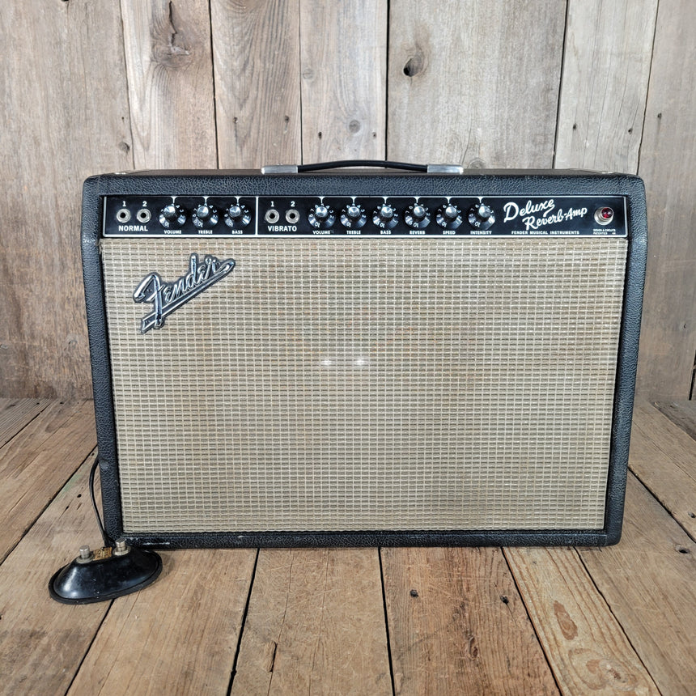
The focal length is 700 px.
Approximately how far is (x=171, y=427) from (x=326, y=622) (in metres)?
0.30

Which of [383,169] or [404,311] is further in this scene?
[383,169]

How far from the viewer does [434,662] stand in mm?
719

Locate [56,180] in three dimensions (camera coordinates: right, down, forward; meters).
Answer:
(-0.57, -0.32, 1.36)

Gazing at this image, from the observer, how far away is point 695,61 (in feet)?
4.23

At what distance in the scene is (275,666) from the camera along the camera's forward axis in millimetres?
712

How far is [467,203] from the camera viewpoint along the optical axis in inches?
32.6

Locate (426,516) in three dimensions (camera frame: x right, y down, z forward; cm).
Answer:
(10, 22, 92)

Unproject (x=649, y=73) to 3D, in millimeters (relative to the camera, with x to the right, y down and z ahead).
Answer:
(558, -509, 1294)

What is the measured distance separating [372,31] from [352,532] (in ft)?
2.89

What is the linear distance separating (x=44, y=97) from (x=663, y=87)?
1158 mm

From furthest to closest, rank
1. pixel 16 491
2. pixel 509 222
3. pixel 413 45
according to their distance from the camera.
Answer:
pixel 413 45 → pixel 16 491 → pixel 509 222

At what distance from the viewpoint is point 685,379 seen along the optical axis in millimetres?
1470

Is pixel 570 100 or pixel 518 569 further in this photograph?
pixel 570 100

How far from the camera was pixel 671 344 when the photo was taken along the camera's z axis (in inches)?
57.1

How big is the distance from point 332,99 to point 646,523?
895mm

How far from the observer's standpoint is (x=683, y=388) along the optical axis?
1475 millimetres

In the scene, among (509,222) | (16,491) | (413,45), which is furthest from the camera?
(413,45)

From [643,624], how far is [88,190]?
0.81 meters

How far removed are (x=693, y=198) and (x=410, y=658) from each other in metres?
1.07

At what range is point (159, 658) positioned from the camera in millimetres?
724

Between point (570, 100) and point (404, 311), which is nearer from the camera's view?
point (404, 311)

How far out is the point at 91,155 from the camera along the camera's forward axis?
4.39ft
